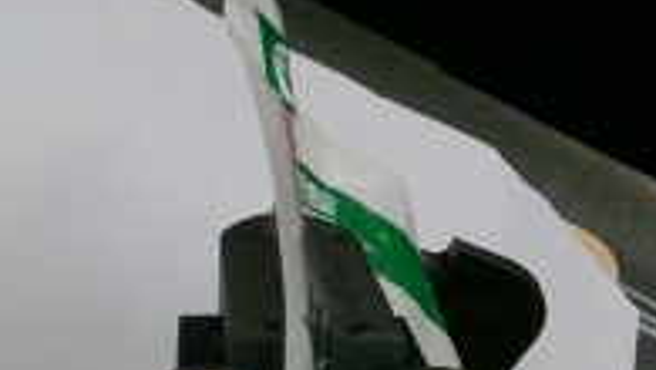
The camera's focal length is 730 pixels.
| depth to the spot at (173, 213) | 36.2 centimetres. |
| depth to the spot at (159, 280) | 33.3 centimetres. |
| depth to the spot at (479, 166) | 46.2 centimetres. |
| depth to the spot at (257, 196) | 38.7 centimetres. |
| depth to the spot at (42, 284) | 31.0 centimetres. |
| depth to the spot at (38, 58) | 40.0 centimetres. |
